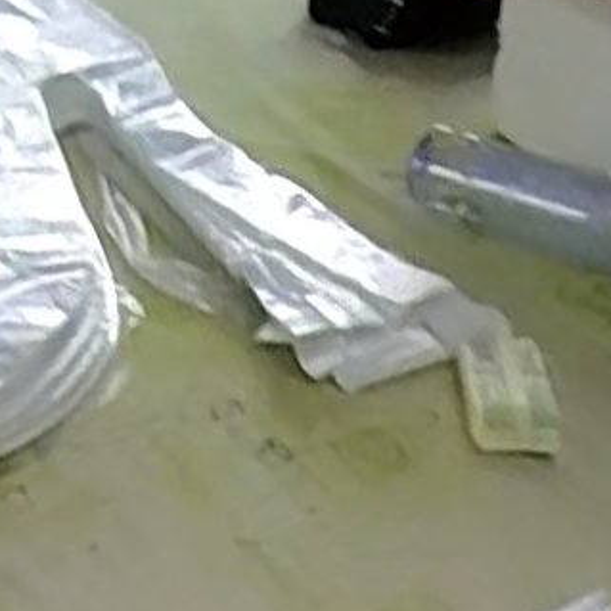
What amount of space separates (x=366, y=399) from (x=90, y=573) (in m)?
0.193

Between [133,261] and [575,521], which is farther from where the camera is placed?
[133,261]

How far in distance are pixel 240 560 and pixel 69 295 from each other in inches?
7.93

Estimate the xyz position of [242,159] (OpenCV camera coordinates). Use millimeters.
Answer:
(-43, -100, 944)

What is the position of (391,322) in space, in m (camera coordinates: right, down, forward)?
(0.049, 0.010, 0.786)

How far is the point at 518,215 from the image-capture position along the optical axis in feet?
3.113

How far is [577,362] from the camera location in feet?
2.609

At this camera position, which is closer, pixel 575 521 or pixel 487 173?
pixel 575 521

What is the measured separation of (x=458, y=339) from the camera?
79.4cm

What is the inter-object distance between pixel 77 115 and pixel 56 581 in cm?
52.3

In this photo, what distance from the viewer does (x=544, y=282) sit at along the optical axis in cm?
89.2

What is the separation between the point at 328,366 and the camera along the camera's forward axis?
2.498ft

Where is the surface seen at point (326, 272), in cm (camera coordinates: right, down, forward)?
(1.2, -1.9, 81.0)

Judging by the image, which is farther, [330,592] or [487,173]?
[487,173]

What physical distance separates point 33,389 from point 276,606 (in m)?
0.186

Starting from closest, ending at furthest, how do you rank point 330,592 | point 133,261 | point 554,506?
point 330,592, point 554,506, point 133,261

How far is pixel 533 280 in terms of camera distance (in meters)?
0.896

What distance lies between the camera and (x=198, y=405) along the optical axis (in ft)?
2.425

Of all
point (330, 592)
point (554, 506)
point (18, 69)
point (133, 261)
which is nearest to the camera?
point (330, 592)

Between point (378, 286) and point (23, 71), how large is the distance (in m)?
0.409

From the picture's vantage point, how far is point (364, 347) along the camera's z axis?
0.770 meters

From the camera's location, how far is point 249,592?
24.09 inches

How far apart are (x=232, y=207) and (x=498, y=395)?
259 millimetres
